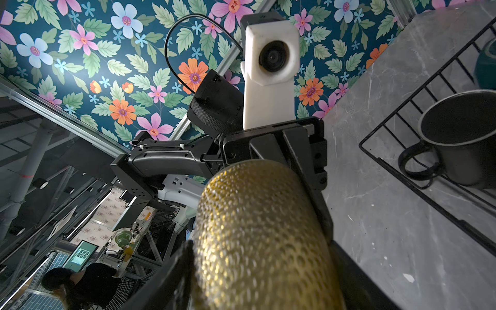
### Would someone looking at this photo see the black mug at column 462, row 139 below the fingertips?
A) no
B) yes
A

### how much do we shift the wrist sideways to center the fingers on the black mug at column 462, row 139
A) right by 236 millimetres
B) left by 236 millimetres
A

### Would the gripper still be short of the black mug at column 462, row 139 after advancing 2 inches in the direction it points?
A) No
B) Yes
B

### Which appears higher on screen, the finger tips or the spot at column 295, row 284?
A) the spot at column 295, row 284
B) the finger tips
B

